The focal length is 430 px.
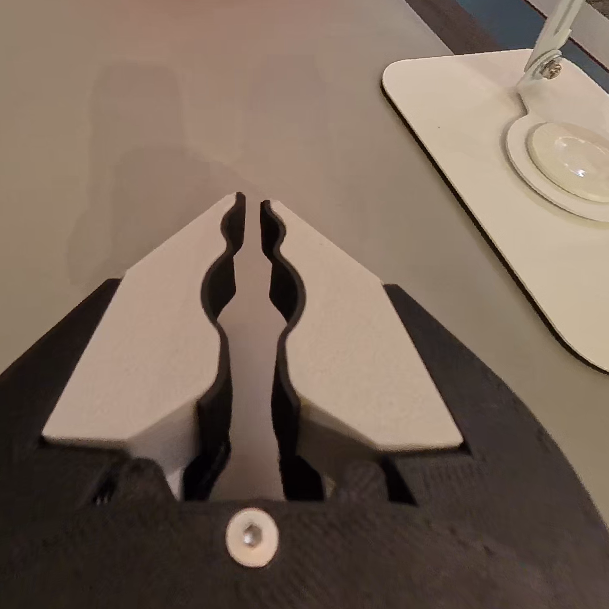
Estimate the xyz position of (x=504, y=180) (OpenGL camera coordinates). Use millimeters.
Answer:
(112, 74, -254)

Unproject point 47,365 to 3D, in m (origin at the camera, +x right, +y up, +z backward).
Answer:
(-0.045, -0.010, -0.072)

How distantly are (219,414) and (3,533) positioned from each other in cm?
3.4

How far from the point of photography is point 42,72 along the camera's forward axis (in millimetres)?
218

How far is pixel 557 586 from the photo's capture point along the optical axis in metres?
0.059

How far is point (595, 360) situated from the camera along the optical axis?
21.3 cm

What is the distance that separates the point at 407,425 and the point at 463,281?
0.164 metres

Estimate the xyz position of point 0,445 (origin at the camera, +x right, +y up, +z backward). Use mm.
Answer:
(-45, -20, -61)

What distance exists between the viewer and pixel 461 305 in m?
0.216

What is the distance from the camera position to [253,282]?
0.195 meters

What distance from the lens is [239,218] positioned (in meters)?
0.122

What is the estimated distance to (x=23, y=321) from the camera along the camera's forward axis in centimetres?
16.2

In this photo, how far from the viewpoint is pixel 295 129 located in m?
0.243

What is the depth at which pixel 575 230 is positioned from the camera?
0.248m
